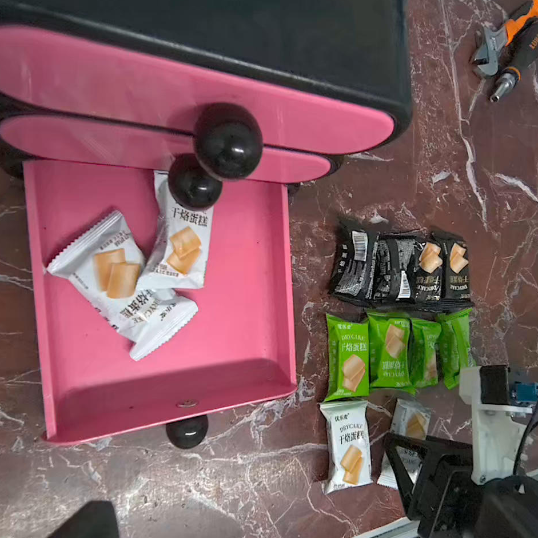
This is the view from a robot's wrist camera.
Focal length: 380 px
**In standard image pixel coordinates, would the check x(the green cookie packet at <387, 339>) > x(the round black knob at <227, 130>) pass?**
Yes

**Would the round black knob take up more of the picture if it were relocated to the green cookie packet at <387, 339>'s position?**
No

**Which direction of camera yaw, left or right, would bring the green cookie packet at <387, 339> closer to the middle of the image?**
Right

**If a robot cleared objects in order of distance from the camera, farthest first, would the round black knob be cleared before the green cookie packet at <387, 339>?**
No

